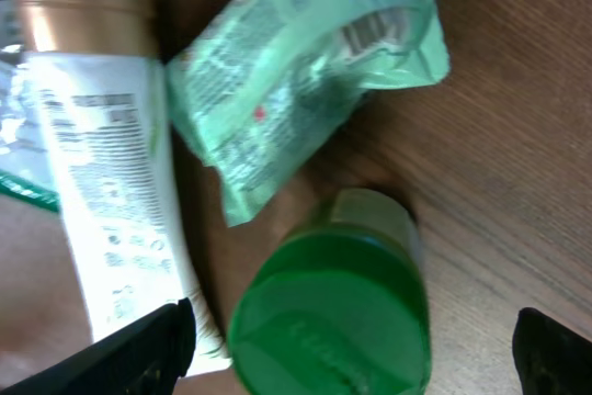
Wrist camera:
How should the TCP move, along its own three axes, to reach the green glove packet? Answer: 27 mm left / 57 mm up / 66 mm forward
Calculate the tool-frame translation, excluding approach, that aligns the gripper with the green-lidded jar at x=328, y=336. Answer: 5 mm left / 10 mm down
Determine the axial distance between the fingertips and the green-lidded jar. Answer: 6 mm
